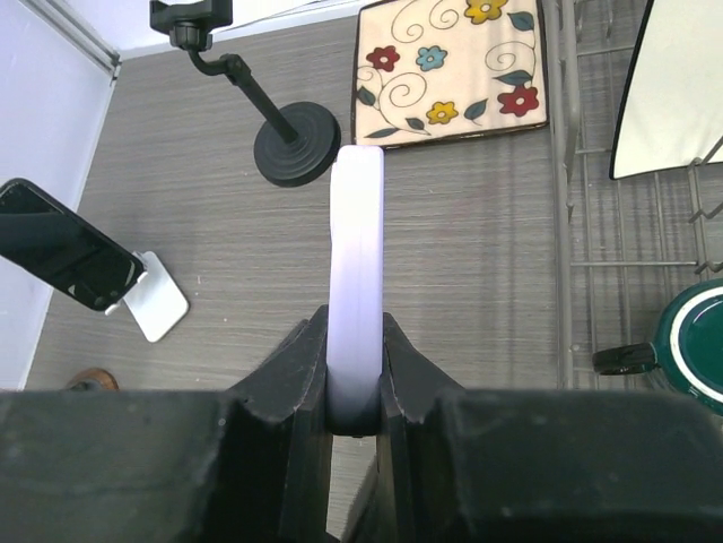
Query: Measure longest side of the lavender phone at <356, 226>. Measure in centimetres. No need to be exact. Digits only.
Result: 7
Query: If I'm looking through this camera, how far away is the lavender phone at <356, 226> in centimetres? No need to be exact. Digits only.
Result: 11
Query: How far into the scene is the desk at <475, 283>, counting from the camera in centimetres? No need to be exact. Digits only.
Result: 43
